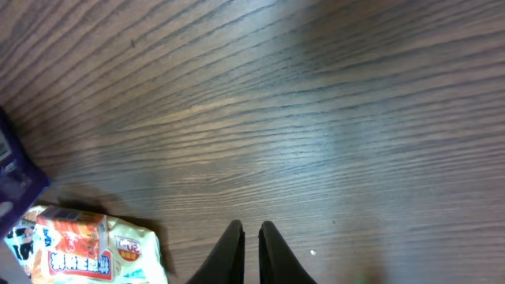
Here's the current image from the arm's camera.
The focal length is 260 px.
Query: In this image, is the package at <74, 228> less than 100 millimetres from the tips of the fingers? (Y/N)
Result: N
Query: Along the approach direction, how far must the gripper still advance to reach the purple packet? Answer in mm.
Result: approximately 156 millimetres
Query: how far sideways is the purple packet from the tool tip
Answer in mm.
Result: left by 243 millimetres
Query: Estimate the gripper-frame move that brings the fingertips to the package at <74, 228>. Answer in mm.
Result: left by 209 millimetres, down by 147 millimetres, forward by 156 millimetres
